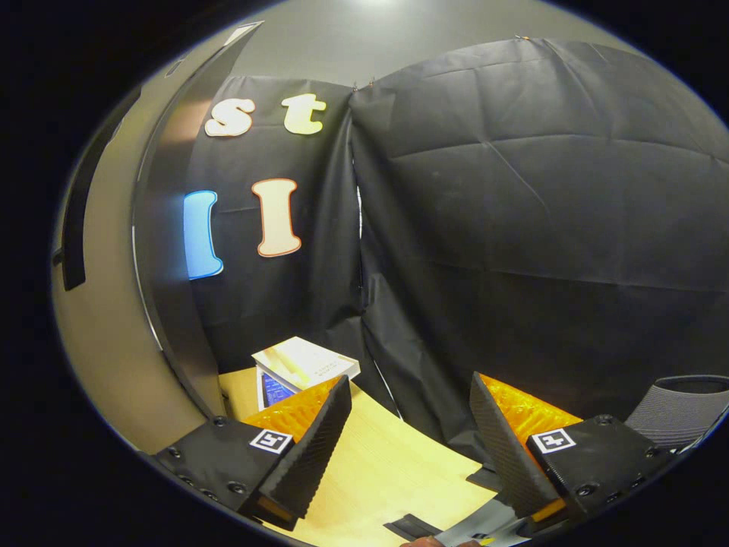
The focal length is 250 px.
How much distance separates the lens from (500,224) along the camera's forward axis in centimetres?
48.1

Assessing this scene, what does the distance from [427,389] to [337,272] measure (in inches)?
24.45

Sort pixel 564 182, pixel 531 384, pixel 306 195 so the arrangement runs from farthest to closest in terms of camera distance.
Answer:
pixel 306 195 > pixel 531 384 > pixel 564 182

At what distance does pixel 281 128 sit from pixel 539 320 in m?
1.104

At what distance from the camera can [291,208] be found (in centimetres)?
79.4

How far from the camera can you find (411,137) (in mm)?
613

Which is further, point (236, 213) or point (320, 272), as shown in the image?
point (320, 272)

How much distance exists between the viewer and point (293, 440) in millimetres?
71

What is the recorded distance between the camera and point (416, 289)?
745mm

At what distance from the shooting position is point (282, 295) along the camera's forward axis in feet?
2.603

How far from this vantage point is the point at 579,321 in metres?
0.373

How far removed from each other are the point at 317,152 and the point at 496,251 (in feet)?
2.527

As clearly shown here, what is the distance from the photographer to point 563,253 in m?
0.382

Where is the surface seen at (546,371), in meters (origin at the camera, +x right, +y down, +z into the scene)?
(0.462, 0.296, 0.449)

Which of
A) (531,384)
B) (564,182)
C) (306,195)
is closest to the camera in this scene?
(564,182)

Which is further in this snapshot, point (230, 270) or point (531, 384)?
point (230, 270)

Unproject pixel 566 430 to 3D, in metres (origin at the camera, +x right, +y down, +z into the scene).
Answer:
(0.070, 0.067, 0.046)

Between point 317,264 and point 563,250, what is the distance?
77.9cm

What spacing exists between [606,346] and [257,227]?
1048 mm

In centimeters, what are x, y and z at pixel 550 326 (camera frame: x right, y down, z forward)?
(43.1, 14.3, 43.0)

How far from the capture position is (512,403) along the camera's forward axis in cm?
8.5

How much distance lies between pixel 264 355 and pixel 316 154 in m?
0.808

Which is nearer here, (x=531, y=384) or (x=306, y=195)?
(x=531, y=384)
